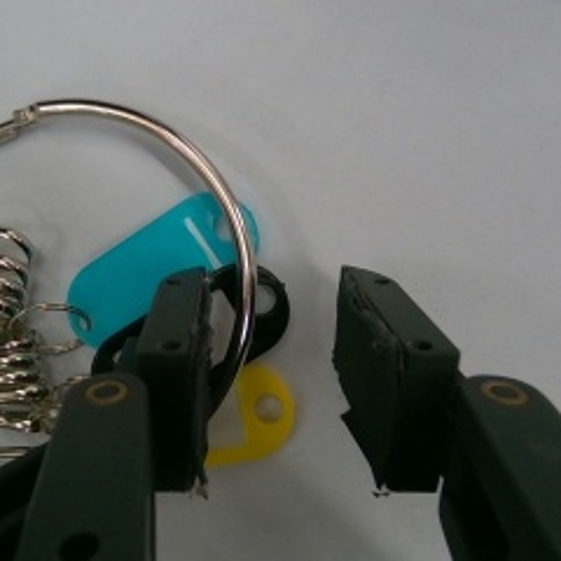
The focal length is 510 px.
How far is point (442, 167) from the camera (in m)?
0.116
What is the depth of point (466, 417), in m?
0.064
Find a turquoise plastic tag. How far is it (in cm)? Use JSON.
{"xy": [181, 241], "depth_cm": 11.5}
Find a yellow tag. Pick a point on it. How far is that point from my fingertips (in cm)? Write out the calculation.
Where the fingertips would meet: at (270, 309), depth: about 11.2 cm
Yellow tag: at (267, 407), depth: about 11.9 cm
Ahead = object depth - fingertip depth = 11.9 - 11.2 = 0.7 cm
Right of the fingertips: about 0.0 cm
Down from the fingertips: about 2.3 cm
Distance = sqrt(ahead^2 + right^2 + down^2) = sqrt(0.7^2 + 0.0^2 + 2.3^2) = 2.4 cm
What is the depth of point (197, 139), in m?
0.119
